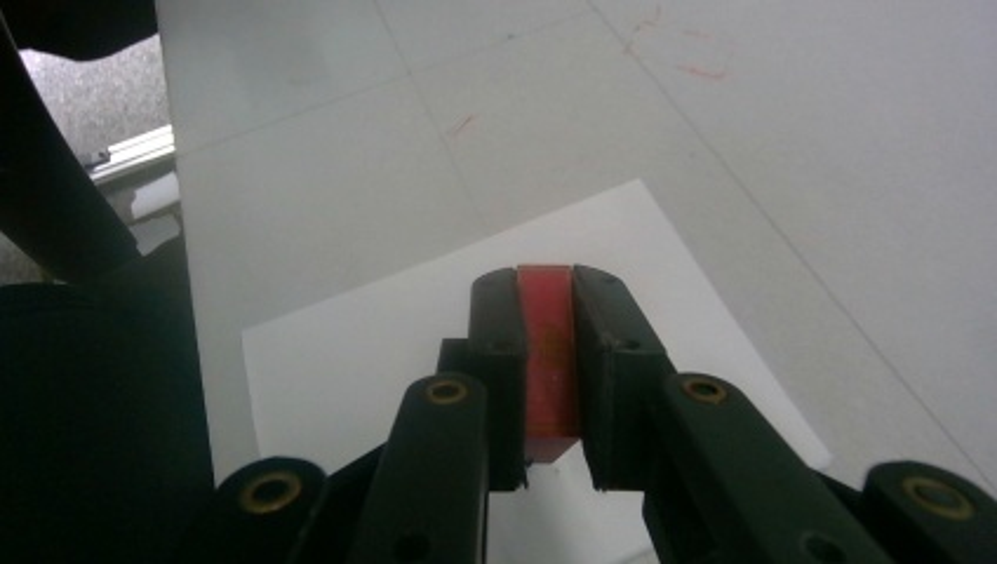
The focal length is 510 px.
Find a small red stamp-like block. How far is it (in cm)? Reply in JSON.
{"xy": [544, 280], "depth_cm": 11.1}
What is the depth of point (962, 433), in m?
0.140
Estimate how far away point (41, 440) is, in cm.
16.5
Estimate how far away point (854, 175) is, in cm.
18.1
